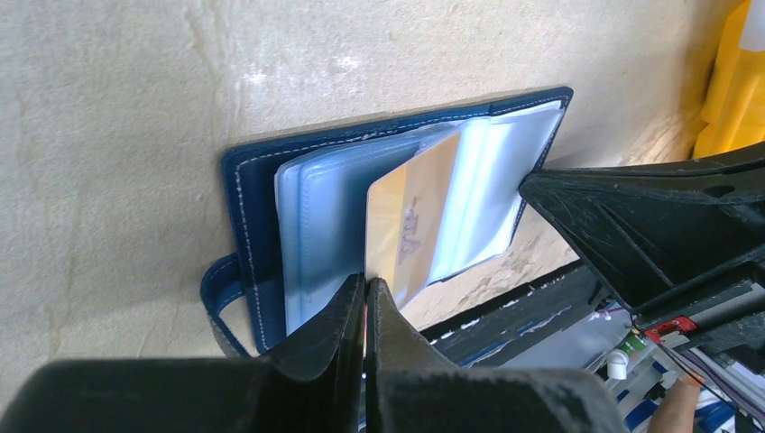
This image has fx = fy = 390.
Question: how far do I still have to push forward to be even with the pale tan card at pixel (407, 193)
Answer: 2.3 cm.

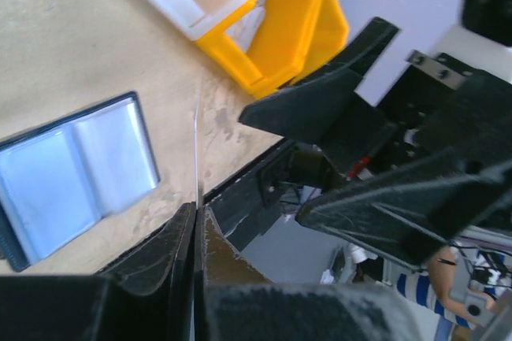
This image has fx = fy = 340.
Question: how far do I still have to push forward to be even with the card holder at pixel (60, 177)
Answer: 9.1 cm.

